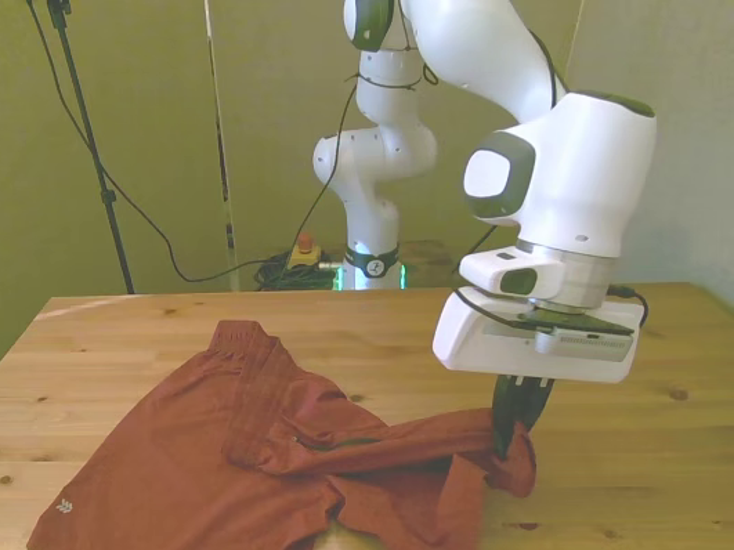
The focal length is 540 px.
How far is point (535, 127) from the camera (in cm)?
48.7
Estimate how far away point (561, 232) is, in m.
0.454
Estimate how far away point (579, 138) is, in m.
0.436
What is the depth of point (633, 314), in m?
0.502
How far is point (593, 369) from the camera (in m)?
0.515
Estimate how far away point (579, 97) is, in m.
0.443
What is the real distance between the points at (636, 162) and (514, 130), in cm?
11.9
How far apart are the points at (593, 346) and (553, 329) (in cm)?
4.6
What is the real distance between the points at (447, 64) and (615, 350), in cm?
37.4
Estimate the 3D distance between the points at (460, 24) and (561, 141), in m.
0.236
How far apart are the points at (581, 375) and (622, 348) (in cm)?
4.5
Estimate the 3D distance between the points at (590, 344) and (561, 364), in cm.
3.2
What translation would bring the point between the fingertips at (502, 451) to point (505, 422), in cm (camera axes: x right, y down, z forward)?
-0.7, -3.4, -2.5
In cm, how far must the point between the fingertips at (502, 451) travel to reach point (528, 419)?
4.7
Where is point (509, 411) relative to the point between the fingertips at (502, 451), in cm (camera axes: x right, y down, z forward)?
-0.5, -4.6, -2.9
